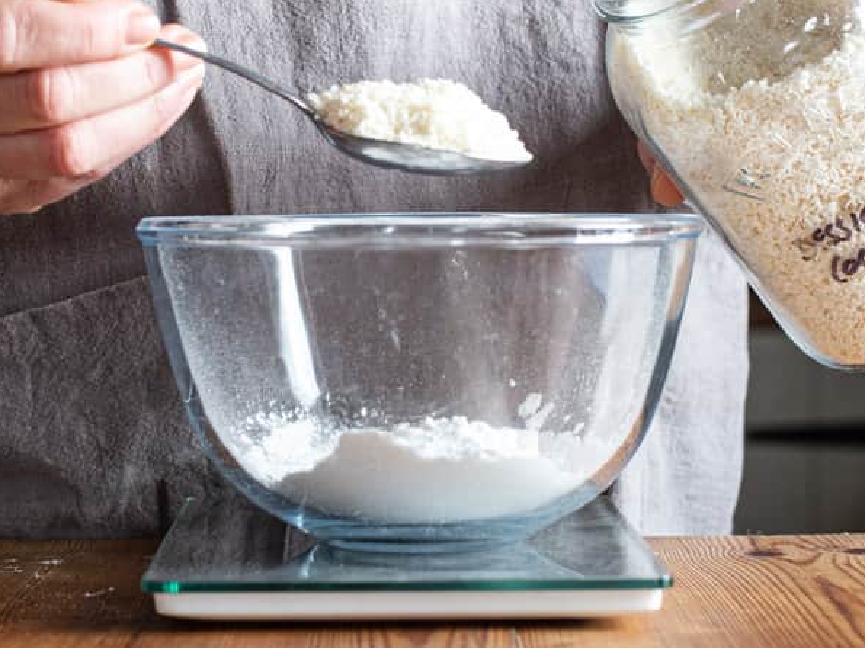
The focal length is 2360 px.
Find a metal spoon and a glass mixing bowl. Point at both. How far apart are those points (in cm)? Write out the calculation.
Metal spoon: at (361, 144), depth ≈ 85.6 cm
Glass mixing bowl: at (420, 362), depth ≈ 77.0 cm
Difference across the image ≈ 7.7 cm
Depth difference = 85.6 - 77.0 = 8.6 cm
Distance = sqrt(difference across the image^2 + depth difference^2) = sqrt(7.7^2 + 8.6^2) = 11.5 cm
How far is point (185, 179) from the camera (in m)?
0.968
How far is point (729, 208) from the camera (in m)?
0.830
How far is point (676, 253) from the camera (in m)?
0.806
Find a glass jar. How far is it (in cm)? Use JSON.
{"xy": [803, 106], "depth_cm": 81.1}
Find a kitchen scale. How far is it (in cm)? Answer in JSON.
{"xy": [399, 586], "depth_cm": 74.8}
